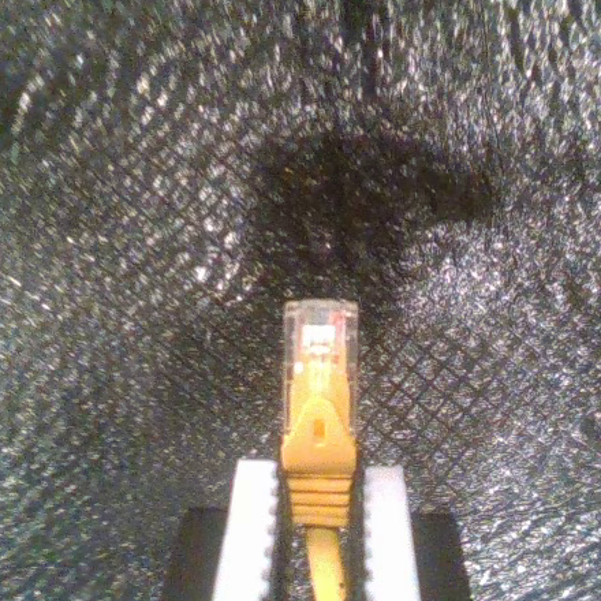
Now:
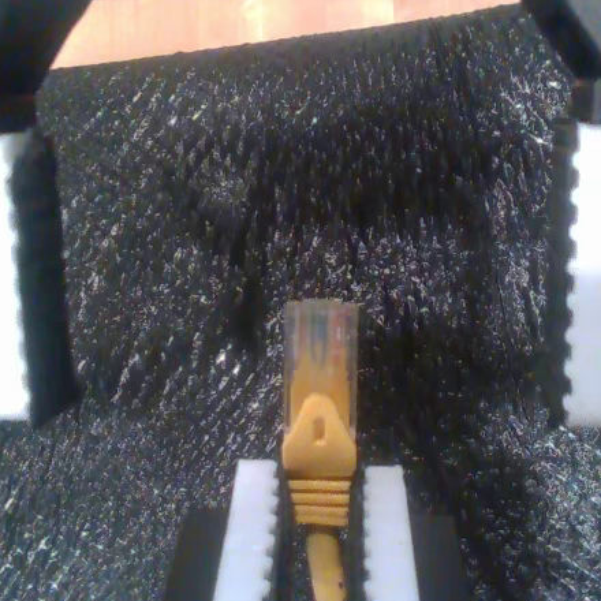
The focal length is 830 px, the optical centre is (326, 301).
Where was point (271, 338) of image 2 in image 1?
[206, 63]
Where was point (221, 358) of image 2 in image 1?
[146, 86]
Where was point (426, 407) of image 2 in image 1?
[388, 152]
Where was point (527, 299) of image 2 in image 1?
[514, 26]
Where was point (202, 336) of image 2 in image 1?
[122, 58]
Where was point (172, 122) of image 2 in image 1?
out of view
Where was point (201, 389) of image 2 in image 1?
[122, 124]
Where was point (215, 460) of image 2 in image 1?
[139, 207]
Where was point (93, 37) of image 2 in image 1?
out of view
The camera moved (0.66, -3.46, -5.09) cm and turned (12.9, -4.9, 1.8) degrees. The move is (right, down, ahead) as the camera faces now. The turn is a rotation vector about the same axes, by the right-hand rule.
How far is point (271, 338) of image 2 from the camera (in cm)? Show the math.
In image 1: (206, 63)
Lens distortion: small
Without the rotation = (206, 63) rotated by (-12.9, 4.9, -1.8) degrees = (277, 260)
Parallax in y = 260 - 338 = -78 px
Pixels from centre = 260 - 301 = -41 px
Depth = (focal length · move down - pixels from centre · move ahead) / parallax = (830 · (-3.46) - (-41) · (-5.09)) / (-78) = (-2871.8 - 208.69) / (-78) = -3080.49 / (-78) = 39.5 cm
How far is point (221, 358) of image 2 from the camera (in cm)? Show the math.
In image 1: (146, 86)
Lens distortion: small
Without the rotation = (146, 86) rotated by (-12.9, 4.9, -1.8) degrees = (220, 284)
Parallax in y = 284 - 358 = -74 px
Pixels from centre = 284 - 301 = -17 px
Depth = (focal length · move down - pixels from centre · move ahead) / parallax = (830 · (-3.46) - (-17) · (-5.09)) / (-74) = (-2871.8 - 86.53) / (-74) = -2958.33 / (-74) = 40.0 cm
